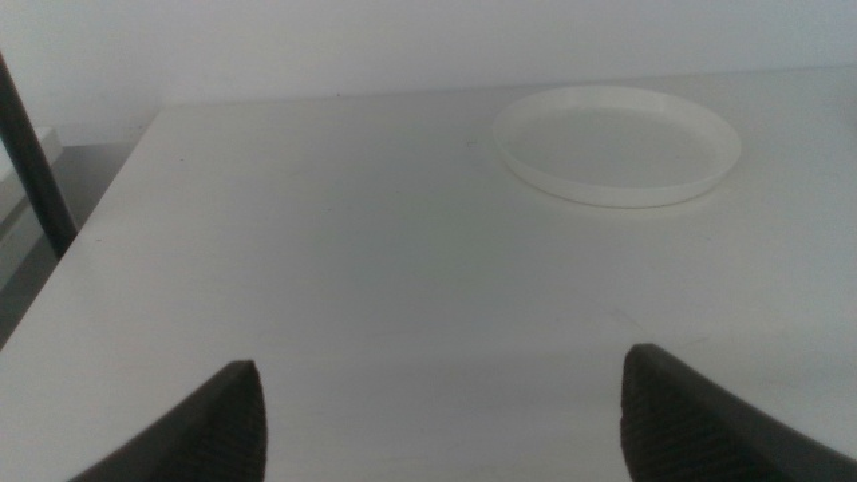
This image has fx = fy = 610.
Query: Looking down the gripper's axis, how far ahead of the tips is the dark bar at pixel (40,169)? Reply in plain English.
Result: To be level with the dark bar at pixel (40,169), the gripper must still advance 28 cm.
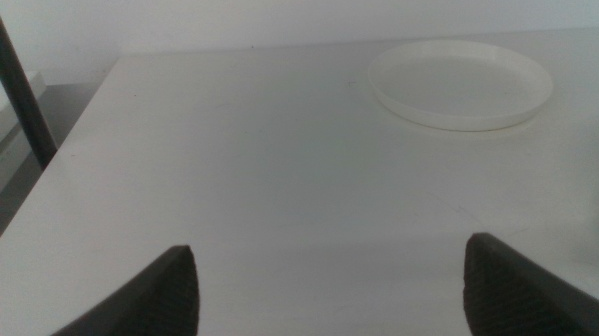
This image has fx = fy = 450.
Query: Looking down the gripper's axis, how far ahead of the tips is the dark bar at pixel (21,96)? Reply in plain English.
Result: To be level with the dark bar at pixel (21,96), the gripper must still advance 28 cm.
